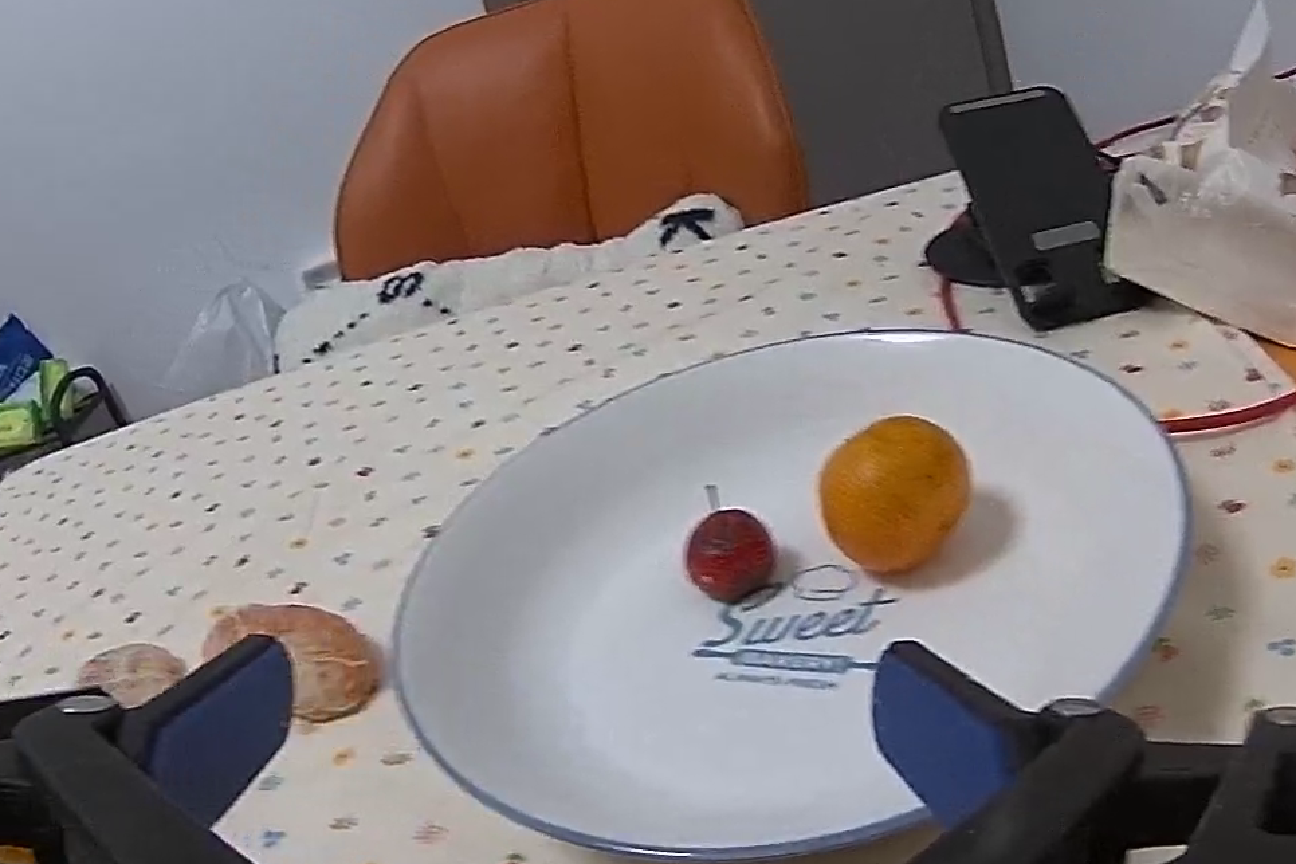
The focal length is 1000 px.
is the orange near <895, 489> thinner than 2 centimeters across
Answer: No
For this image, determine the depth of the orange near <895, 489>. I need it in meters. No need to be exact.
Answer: 0.24
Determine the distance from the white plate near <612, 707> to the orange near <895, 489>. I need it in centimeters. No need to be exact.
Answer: 9
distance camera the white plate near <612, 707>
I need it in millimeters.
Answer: 254
